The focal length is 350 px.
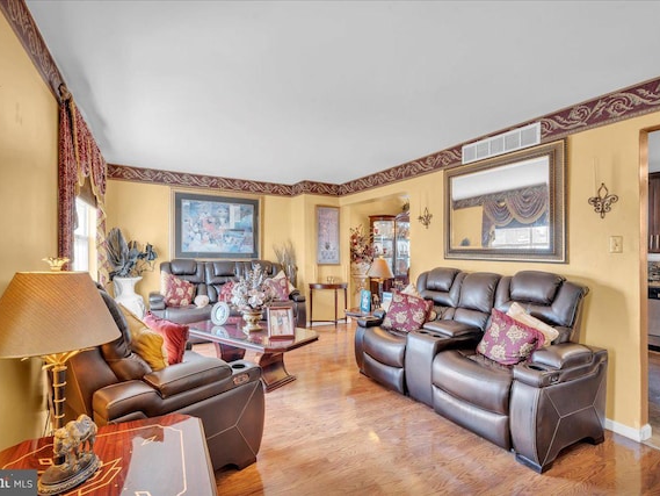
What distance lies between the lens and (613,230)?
8.85 feet

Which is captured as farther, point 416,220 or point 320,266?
point 320,266

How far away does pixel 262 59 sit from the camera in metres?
2.22

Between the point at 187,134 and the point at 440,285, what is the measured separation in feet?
10.3

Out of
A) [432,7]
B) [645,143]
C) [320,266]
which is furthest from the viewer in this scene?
[320,266]

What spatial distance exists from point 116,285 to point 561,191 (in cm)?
543

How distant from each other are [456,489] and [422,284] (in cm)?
230

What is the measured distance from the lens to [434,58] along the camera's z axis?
87.2 inches

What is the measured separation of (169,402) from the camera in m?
1.70

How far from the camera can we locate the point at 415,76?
243 centimetres

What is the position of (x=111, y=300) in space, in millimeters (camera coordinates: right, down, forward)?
(-1162, 278, 1850)

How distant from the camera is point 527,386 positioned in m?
2.17

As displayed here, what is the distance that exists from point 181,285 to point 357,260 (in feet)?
10.6

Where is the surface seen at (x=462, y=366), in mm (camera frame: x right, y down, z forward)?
(979, 876, 2585)

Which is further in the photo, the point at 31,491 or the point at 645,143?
the point at 645,143

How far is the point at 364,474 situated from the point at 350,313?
232 centimetres

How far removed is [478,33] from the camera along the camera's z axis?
1957mm

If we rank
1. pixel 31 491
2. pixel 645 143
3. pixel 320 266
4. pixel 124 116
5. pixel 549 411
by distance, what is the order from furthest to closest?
pixel 320 266 → pixel 124 116 → pixel 645 143 → pixel 549 411 → pixel 31 491

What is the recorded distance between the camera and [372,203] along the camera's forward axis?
23.6ft

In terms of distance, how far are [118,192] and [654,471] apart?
6.28 meters

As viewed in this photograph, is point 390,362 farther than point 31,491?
Yes

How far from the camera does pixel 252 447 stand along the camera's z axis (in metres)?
2.11

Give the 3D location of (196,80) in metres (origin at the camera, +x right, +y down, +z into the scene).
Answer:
(-0.96, -1.20, 2.49)
